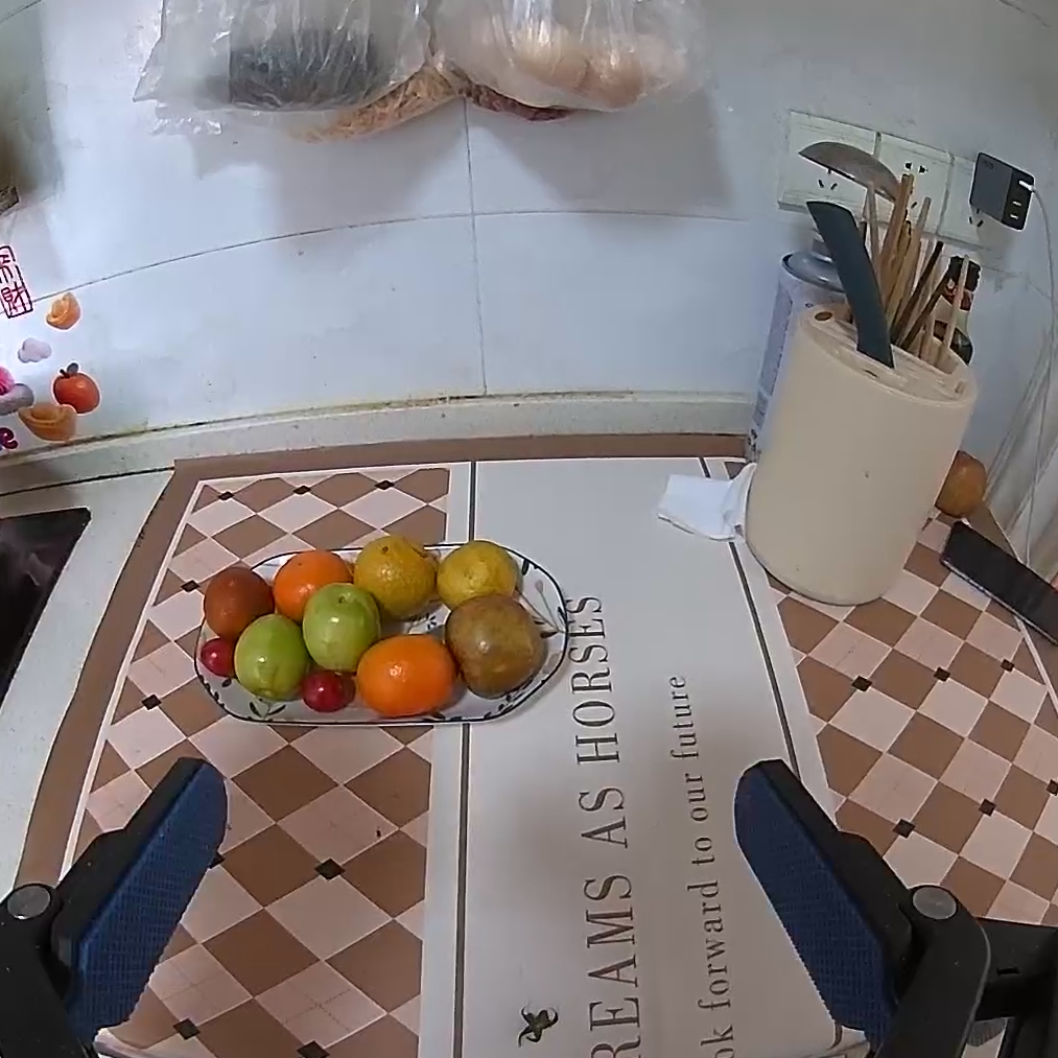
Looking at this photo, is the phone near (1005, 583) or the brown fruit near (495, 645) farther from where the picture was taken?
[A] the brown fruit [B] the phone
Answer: B
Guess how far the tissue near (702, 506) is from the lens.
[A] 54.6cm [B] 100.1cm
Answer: A
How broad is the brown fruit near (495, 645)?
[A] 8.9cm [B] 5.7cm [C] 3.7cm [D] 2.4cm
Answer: B
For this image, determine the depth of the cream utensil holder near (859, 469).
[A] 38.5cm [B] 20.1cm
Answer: A
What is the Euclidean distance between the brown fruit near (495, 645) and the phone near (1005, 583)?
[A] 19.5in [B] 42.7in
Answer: A
